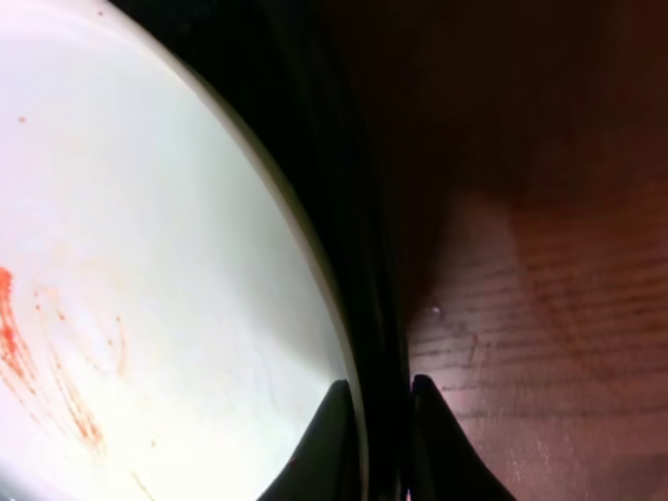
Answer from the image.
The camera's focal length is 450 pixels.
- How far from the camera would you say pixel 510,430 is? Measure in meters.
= 0.157
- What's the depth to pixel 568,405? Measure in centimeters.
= 14.9
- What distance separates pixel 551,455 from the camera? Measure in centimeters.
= 15.4
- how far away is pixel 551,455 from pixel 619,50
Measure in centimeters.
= 13.5
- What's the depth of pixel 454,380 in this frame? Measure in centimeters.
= 15.8
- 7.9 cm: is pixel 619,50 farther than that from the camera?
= yes
